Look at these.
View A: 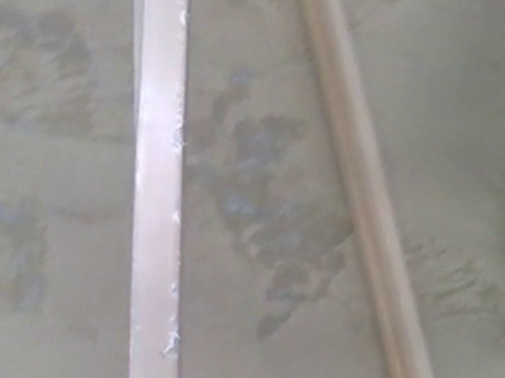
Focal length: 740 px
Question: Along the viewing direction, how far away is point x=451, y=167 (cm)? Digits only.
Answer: 60

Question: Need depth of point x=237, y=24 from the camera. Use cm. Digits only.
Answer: 59

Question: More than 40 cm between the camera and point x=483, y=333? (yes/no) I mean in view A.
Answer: Yes

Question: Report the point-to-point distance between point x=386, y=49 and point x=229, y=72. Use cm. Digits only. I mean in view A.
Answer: 14

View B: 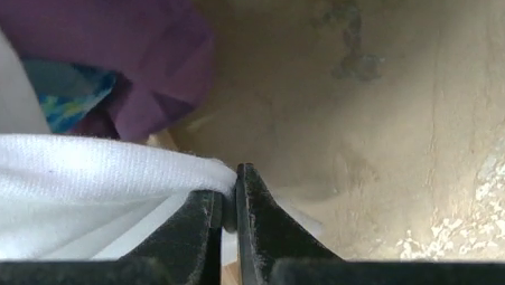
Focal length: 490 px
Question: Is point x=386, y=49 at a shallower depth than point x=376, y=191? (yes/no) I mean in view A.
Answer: No

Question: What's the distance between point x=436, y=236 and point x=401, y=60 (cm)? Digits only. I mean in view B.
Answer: 11

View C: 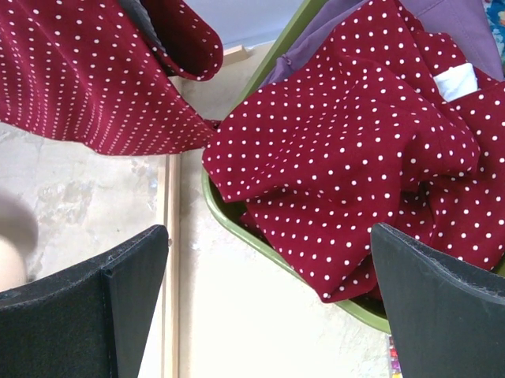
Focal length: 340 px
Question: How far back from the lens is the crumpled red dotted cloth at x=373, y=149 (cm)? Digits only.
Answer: 22

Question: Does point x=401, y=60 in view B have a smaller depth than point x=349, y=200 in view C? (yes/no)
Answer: No

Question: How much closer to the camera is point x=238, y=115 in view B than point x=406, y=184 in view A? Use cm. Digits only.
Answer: 20

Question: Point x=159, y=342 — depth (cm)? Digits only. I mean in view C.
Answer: 45

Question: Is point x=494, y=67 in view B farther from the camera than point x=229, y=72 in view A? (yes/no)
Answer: No

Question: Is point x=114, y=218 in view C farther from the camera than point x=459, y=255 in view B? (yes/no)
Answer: Yes

